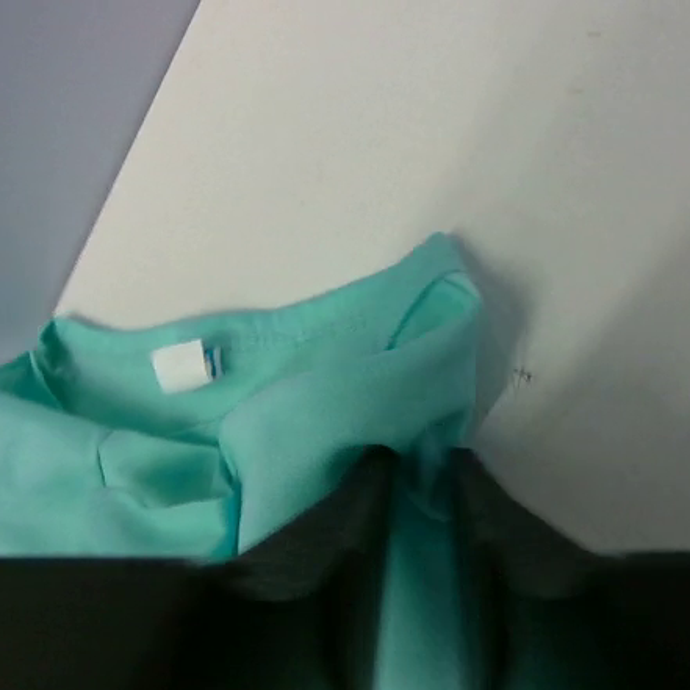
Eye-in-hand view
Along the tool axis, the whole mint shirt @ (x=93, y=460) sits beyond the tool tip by 2 cm.
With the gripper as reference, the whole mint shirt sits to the left.
